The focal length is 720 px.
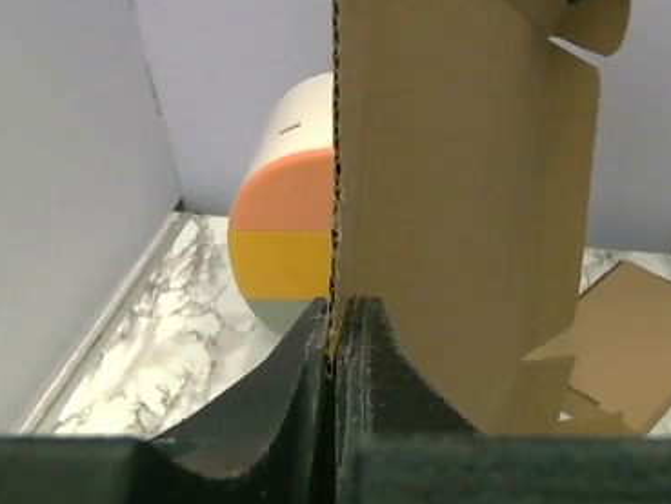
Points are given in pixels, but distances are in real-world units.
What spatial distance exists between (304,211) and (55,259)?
0.302 meters

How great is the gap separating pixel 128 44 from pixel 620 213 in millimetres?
636

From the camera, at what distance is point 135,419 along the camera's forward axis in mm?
710

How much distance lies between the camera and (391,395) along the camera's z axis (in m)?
0.092

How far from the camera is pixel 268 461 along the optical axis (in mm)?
66

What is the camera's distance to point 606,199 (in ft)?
2.826

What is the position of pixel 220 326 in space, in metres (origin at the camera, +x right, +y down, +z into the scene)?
(-0.126, 0.082, 0.801)

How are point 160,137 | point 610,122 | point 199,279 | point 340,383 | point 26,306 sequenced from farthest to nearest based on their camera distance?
point 160,137, point 199,279, point 610,122, point 26,306, point 340,383

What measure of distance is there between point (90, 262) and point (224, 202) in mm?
238

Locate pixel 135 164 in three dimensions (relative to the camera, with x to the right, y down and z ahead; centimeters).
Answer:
(-24.6, -10.8, 89.3)

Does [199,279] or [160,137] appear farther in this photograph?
[160,137]

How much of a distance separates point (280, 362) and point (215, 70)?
826 mm

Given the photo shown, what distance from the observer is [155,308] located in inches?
32.91

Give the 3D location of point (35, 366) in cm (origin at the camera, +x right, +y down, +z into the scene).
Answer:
(-30.3, 11.6, 74.3)

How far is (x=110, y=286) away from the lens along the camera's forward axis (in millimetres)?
863

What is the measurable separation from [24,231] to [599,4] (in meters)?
0.575

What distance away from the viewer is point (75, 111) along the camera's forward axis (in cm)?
76.9

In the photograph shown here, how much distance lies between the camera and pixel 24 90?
27.07 inches

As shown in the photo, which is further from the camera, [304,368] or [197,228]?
[197,228]

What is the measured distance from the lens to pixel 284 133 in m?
0.636

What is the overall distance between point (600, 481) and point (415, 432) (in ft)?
0.159

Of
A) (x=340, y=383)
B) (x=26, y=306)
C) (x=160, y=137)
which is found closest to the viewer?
(x=340, y=383)

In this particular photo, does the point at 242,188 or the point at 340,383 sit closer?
the point at 340,383
